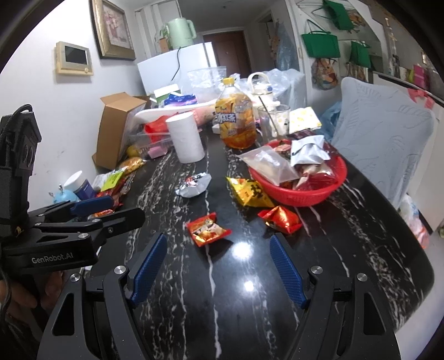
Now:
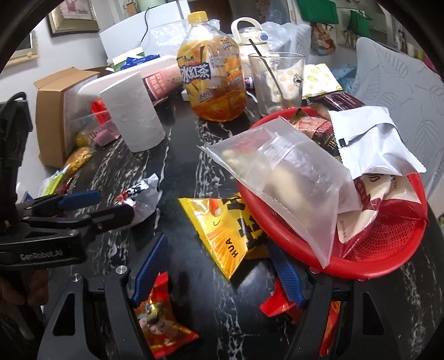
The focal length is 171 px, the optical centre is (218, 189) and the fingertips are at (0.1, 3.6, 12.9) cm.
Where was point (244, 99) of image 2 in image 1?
[255, 135]
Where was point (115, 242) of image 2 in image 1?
[178, 205]
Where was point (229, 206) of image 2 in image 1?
[247, 181]
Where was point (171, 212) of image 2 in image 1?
[214, 191]
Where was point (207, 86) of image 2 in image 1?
[233, 126]
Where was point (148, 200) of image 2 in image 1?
[204, 182]
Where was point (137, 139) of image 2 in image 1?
[188, 154]
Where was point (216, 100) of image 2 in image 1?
[238, 135]
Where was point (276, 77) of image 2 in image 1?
[274, 120]
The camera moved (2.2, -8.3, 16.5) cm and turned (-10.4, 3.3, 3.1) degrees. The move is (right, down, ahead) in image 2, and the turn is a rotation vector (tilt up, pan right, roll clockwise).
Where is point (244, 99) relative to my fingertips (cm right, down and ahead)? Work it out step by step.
Same point in image 1: (255, 135)
Lens distortion: too large to triangulate
Depth by eye ≈ 26.2 cm
Right of the camera ≈ 4.5 cm
Down from the camera ≈ -15.3 cm
Offset = (right, down, depth) - fingertips = (4.5, -15.3, 26.2) - (0.1, 3.6, 12.9) = (4.4, -18.9, 13.3) cm
Between the fingers? no
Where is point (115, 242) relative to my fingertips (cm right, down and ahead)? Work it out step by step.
Same point in image 1: (178, 205)
Lens distortion: too large to triangulate
Depth by eye ≈ 16.5 cm
Right of the camera ≈ -12.0 cm
Down from the camera ≈ 6.1 cm
Offset = (right, down, depth) - fingertips = (-12.0, 6.1, 16.5) - (0.1, 3.6, 12.9) = (-12.1, 2.5, 3.6) cm
Between the fingers? no
